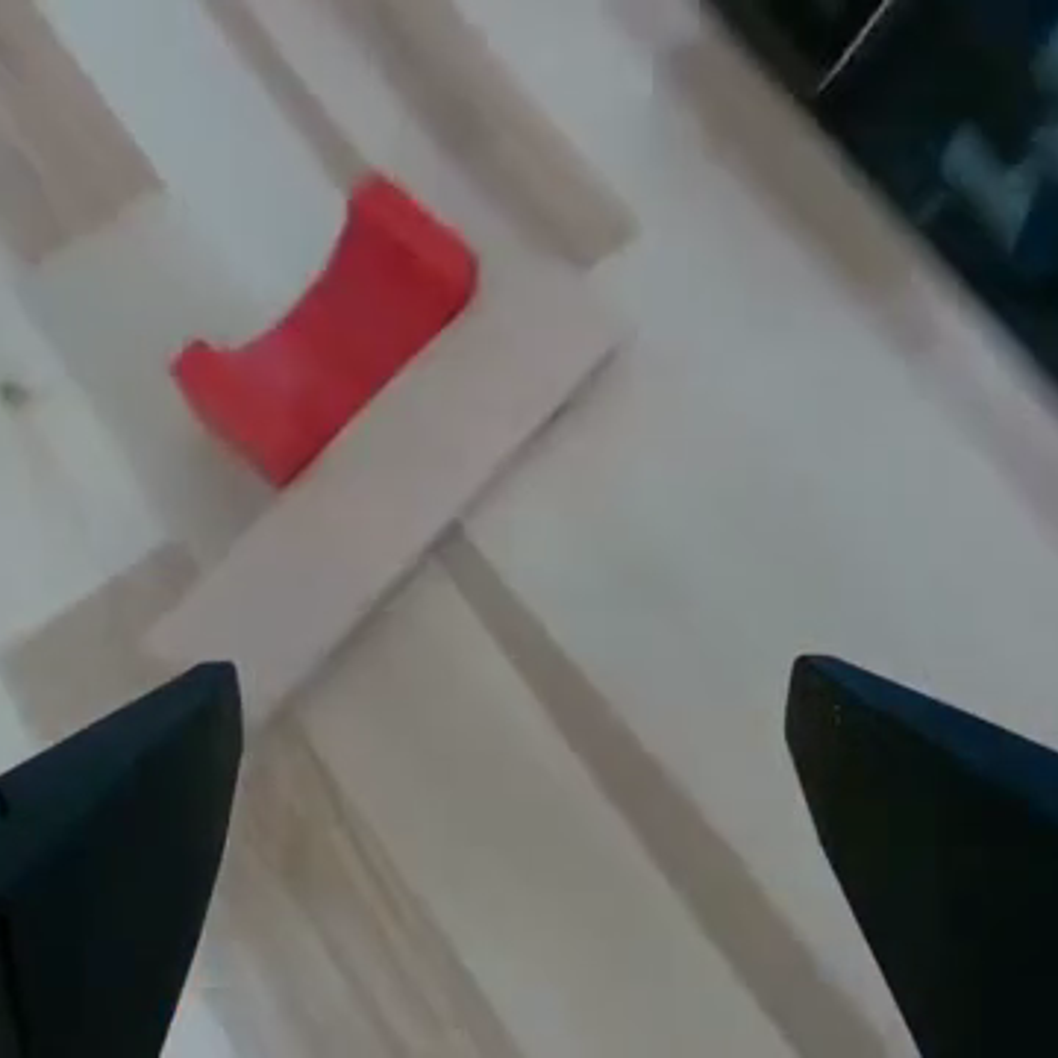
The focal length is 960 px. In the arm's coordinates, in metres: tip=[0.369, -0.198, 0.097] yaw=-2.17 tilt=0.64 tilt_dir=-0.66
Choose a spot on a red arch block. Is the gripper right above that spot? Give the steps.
Red arch block: at (330, 333)
Spot straight below the gripper: (459, 759)
Error right in the image ≈ -0.028 m
Error up in the image ≈ 0.089 m
Image right, in the arm's axes = (cos(yaw), sin(yaw)) = (cos(-2.17), sin(-2.17)) = (-0.564, -0.826)
Image up, in the arm's axes = (-sin(yaw), cos(yaw)) = (0.826, -0.564)
Move = error right * image right + error up * image up = -0.028 * (-0.564, -0.826) + 0.089 * (0.826, -0.564) = (0.089, -0.027) m
Target = tip + move = (0.369, -0.198) + (0.089, -0.027) = (0.458, -0.225) m
Length of the move = sqrt(0.089^2 + (-0.027)^2) = 0.093 m
Lined up (within 0.02 m)? 0.093 >= 0.02, so no
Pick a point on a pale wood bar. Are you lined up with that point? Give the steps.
Pale wood bar: at (392, 483)
Spot straight below the gripper: (459, 759)
Error right in the image ≈ -0.015 m
Error up in the image ≈ 0.060 m
Image right, in the arm's axes = (cos(yaw), sin(yaw)) = (cos(-2.17), sin(-2.17)) = (-0.564, -0.826)
Image up, in the arm's axes = (-sin(yaw), cos(yaw)) = (0.826, -0.564)
Move = error right * image right + error up * image up = -0.015 * (-0.564, -0.826) + 0.060 * (0.826, -0.564) = (0.058, -0.021) m
Target = tip + move = (0.369, -0.198) + (0.058, -0.021) = (0.427, -0.219) m
Length of the move = sqrt(0.058^2 + (-0.021)^2) = 0.062 m
Lined up (within 0.02 m)? 0.062 >= 0.02, so no
